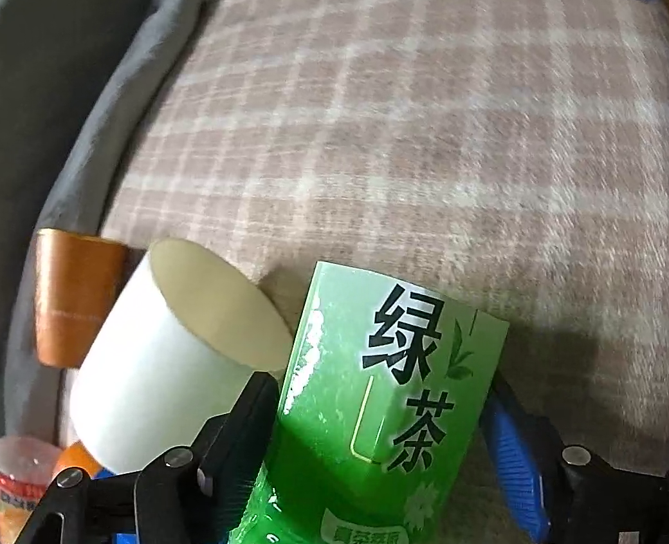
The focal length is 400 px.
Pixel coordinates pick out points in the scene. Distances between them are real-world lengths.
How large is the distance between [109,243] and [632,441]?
27.8 centimetres

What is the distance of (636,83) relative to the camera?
124 mm

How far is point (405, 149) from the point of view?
0.553 feet

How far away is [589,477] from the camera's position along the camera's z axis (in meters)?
0.059

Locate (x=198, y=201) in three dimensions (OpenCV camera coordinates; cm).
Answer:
(-8.3, -4.2, 22.9)

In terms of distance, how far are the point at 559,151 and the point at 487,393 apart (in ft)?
0.345

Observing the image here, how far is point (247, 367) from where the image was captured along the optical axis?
4.96 inches

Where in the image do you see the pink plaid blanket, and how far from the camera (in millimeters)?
(449, 120), 162 millimeters

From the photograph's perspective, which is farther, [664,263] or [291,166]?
[291,166]

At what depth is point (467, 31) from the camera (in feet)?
0.560

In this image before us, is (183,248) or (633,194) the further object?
(183,248)

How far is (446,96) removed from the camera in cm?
16.6

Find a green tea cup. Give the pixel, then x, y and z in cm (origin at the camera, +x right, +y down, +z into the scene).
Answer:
(359, 447), at (0.5, 3.9, 8.2)

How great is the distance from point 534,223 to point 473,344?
7.3cm

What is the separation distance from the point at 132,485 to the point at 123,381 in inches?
2.39

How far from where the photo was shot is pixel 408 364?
3.21 inches

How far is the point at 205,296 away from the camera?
0.139 m

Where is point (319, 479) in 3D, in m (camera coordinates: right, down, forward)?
(-0.005, 0.048, 0.084)

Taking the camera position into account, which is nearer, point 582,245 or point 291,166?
point 582,245
